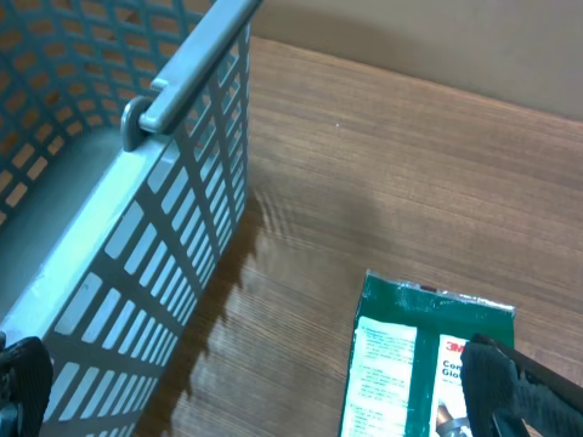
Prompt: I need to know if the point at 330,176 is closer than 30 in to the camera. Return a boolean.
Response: true

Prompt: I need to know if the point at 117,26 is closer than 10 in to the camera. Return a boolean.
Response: false

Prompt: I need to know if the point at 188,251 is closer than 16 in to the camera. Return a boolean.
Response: true

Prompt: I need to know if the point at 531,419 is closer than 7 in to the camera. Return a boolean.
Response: true

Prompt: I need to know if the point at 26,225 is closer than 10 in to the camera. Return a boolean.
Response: false

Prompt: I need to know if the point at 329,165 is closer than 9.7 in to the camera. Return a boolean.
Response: false

